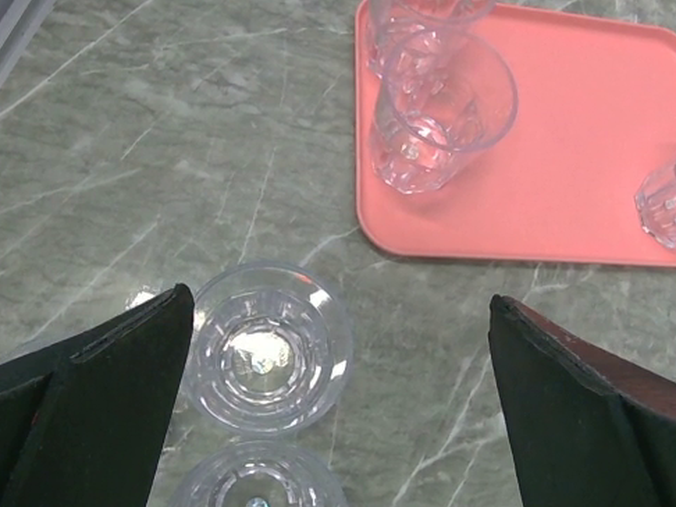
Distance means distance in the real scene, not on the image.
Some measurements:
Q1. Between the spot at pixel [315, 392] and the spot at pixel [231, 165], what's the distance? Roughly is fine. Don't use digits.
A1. Sixteen centimetres.

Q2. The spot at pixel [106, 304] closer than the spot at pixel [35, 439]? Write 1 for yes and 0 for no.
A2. 0

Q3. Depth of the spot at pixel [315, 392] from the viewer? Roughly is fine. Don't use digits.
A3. Thirty-five centimetres.

